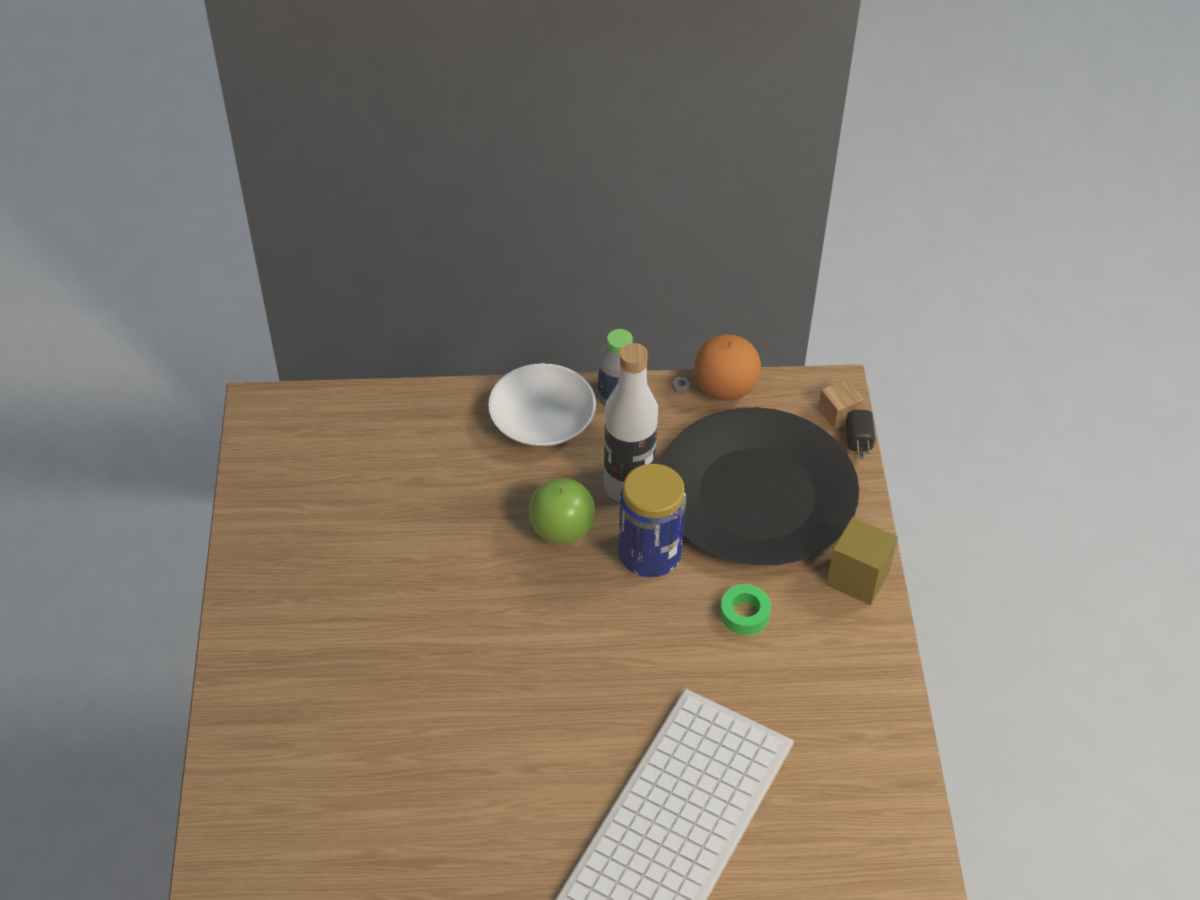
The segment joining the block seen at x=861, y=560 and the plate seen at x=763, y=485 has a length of 0.6 ft.
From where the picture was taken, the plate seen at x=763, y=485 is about 6.8 ft away.
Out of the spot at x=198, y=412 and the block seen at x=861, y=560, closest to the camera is the block seen at x=861, y=560.
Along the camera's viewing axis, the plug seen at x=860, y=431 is 6.9 ft out.
